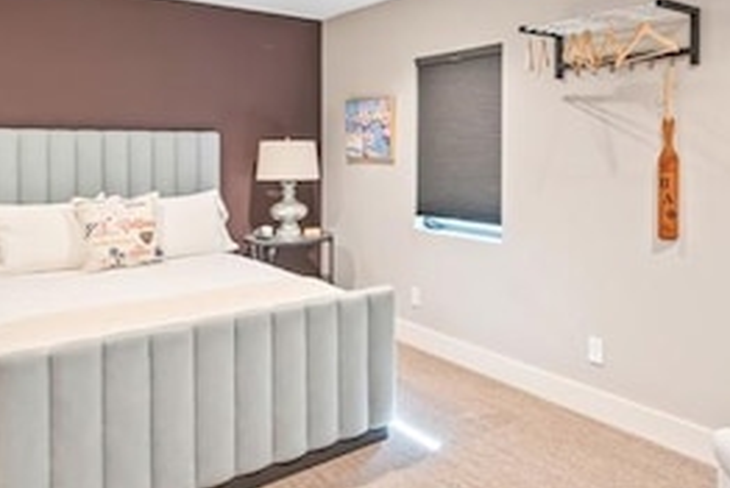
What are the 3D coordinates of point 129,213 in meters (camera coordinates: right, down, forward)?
(-1.37, -0.22, 4.33)

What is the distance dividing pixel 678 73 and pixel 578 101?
0.62m

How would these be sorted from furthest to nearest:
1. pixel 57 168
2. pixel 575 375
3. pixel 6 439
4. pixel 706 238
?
pixel 57 168 → pixel 575 375 → pixel 706 238 → pixel 6 439

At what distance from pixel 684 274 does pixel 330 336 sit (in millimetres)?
1608

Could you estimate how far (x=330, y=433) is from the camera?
318cm

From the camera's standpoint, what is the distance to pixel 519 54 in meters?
3.83

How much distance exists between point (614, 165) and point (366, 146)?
7.35 ft

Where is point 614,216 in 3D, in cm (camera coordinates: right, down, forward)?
(126, -15, 336)

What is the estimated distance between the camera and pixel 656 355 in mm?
3233

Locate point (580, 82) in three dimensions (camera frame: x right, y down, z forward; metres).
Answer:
(1.15, -0.86, 3.46)

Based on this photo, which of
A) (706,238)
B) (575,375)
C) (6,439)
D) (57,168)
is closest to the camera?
(6,439)

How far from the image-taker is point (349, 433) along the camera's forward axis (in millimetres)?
3256

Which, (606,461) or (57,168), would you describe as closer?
(606,461)

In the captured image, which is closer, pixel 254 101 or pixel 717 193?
pixel 717 193

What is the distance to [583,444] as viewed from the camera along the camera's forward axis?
10.8ft

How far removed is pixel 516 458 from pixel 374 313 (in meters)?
0.89

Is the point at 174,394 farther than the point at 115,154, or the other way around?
the point at 115,154

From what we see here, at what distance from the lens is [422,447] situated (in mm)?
3343

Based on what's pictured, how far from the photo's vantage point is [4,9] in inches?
171

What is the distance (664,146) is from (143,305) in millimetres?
2424

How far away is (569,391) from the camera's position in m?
3.71

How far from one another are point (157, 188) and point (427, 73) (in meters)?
2.02

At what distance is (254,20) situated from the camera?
5.26 meters
